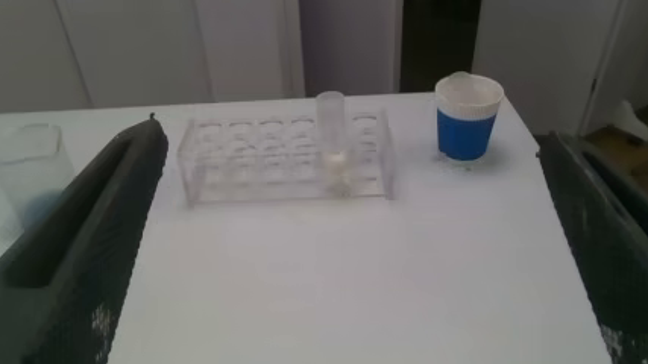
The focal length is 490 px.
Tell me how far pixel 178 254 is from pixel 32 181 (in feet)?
0.555

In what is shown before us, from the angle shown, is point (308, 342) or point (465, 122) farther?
point (465, 122)

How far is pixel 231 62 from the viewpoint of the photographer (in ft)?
4.558

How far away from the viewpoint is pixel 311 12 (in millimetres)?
1404

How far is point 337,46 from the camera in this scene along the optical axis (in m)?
1.405

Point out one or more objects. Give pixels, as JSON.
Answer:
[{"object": "beaker", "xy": [29, 166]}]

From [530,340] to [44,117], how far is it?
2.417ft

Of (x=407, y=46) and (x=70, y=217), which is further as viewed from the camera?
(x=407, y=46)

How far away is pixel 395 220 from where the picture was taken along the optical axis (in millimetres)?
537

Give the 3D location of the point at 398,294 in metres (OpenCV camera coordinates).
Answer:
(0.068, 0.104, 0.461)

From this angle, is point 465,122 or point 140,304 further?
point 465,122

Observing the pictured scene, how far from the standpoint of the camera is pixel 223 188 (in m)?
0.584

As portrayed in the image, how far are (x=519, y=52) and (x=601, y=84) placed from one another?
29.0cm

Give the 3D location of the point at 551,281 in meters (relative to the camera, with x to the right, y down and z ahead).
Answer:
(0.211, 0.092, 0.465)

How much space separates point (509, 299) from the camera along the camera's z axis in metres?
0.451

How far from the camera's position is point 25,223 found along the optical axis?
0.540 m

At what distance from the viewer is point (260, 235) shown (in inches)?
20.76

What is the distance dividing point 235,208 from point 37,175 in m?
0.210
